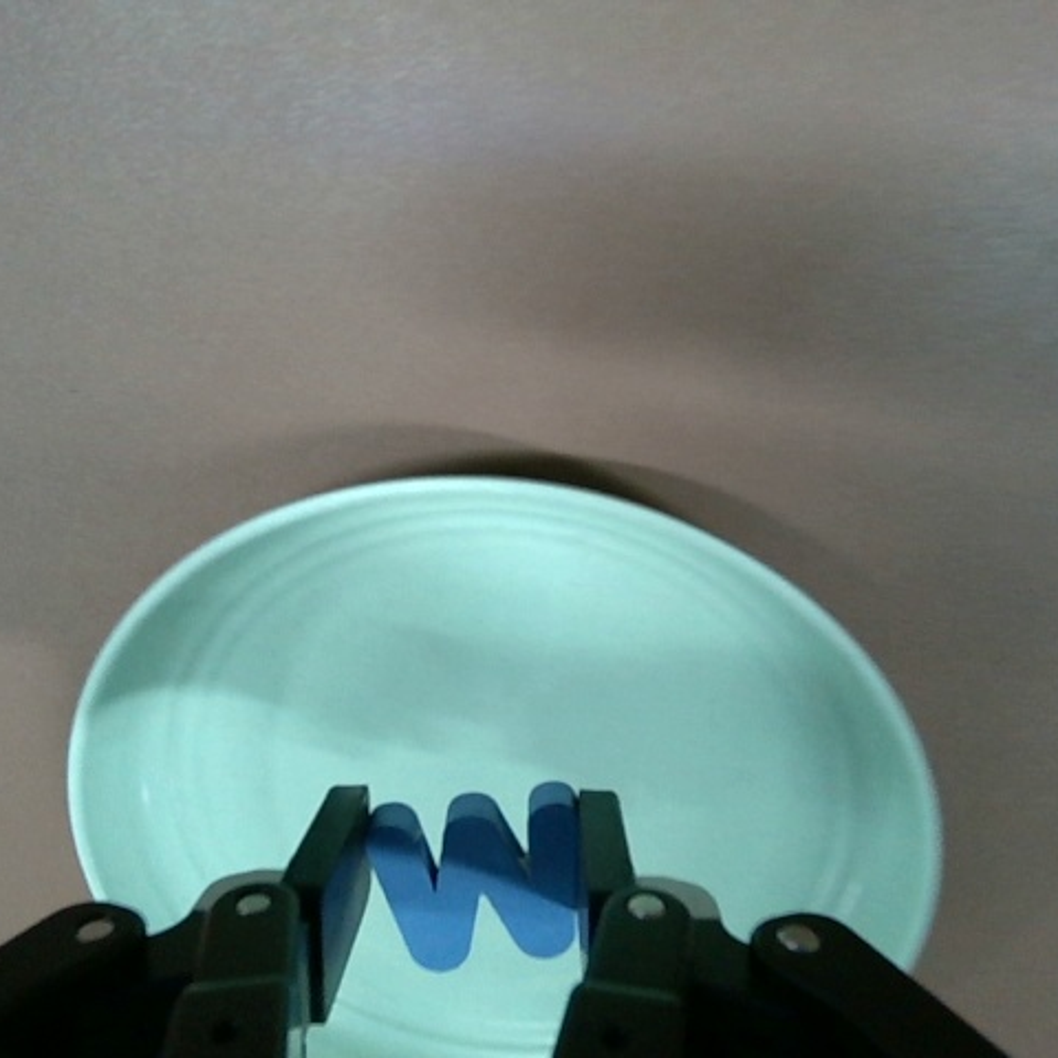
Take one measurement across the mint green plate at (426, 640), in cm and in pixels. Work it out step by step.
Physical size ~ 17.4 cm
Edge pixels: (85, 693), (913, 732)
Apparent size = sqrt((913 - 85)**2 + (732 - 693)**2) = 829 px
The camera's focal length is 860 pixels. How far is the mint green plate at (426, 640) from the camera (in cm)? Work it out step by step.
Distance = focal length * physical size / apparent size = 860 * 17.4 / 829 = 18.1 cm
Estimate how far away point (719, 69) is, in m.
0.151
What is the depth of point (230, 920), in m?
0.116
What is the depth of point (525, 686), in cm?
20.2
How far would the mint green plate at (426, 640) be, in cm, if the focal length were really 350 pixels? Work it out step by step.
Distance = focal length * physical size / apparent size = 350 * 17.4 / 829 = 7.3 cm
